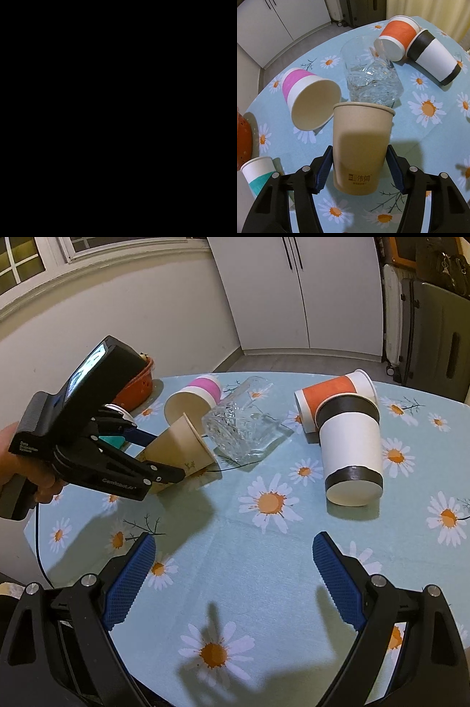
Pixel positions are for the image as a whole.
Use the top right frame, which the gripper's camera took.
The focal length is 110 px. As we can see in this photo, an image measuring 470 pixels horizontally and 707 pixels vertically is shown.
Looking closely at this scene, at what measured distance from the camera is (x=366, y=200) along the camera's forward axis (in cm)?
12.4

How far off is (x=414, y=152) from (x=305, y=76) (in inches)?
6.91

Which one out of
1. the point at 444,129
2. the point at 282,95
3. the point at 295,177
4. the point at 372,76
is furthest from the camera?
the point at 282,95

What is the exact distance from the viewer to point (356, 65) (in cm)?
11.6

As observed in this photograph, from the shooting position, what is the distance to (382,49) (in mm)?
115

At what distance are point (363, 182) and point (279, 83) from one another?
0.27 m

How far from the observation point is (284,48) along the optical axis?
953 millimetres

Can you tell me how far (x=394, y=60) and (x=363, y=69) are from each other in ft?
0.35

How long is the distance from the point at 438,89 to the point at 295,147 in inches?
10.71

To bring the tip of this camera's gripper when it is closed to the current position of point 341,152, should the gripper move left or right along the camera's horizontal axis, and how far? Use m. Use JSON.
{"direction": "left", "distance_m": 0.019}

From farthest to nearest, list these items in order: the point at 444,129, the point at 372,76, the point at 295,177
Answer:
the point at 444,129, the point at 372,76, the point at 295,177

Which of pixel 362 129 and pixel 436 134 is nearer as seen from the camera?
pixel 362 129

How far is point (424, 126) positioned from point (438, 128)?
1.10 inches

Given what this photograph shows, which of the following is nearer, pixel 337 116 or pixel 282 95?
pixel 337 116

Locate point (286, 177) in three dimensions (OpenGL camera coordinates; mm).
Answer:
(-56, -49, -68)

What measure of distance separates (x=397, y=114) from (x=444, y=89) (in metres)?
0.12

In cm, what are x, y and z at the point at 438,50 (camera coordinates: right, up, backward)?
(13.2, 10.8, -11.2)

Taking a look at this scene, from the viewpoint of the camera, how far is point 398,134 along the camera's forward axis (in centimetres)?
14.6

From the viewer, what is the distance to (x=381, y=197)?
0.400 feet

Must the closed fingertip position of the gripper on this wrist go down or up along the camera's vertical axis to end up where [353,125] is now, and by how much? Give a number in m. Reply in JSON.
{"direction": "up", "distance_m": 0.031}

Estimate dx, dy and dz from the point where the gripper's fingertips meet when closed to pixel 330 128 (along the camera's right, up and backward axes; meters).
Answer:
(-0.043, 0.021, -0.035)

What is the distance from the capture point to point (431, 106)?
0.486 ft

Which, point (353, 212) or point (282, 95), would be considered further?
point (282, 95)

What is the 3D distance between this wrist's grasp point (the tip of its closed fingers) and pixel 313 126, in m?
0.07

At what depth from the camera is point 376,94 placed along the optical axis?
120mm

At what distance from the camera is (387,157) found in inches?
4.19

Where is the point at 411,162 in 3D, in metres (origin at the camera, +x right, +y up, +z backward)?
(0.080, -0.065, -0.131)
